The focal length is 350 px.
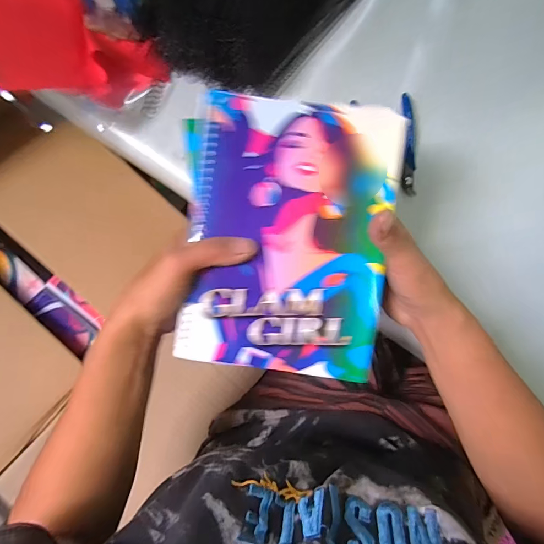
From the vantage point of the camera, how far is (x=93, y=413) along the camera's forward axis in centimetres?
27.3

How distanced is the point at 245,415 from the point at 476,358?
283mm

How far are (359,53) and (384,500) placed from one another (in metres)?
0.462

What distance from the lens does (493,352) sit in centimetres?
26.4

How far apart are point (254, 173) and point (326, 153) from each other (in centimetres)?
5.5

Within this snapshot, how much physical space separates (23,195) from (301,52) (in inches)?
15.37

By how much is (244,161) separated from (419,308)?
0.570 ft

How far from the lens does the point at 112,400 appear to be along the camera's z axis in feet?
0.900

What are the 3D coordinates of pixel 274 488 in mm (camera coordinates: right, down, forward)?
(2, 153, 249)

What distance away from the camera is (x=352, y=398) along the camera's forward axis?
1.484ft

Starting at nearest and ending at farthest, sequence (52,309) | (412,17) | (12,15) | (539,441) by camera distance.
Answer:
(539,441), (12,15), (412,17), (52,309)

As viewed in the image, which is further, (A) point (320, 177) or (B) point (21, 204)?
(B) point (21, 204)

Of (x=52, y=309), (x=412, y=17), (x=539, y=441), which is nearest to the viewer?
(x=539, y=441)

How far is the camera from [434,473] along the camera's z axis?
1.382ft

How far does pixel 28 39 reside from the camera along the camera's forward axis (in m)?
0.349

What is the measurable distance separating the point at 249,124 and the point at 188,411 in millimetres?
376

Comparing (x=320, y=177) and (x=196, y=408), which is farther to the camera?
(x=196, y=408)

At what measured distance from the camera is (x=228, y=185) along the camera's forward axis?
0.863 ft

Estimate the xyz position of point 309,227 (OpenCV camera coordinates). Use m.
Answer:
(0.028, -0.034, 0.264)

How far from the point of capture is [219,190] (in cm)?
26.4

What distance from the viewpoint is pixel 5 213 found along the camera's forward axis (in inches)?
17.52

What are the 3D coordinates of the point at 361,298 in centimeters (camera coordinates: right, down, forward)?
(6.7, 2.0, 26.3)

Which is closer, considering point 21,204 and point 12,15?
point 12,15
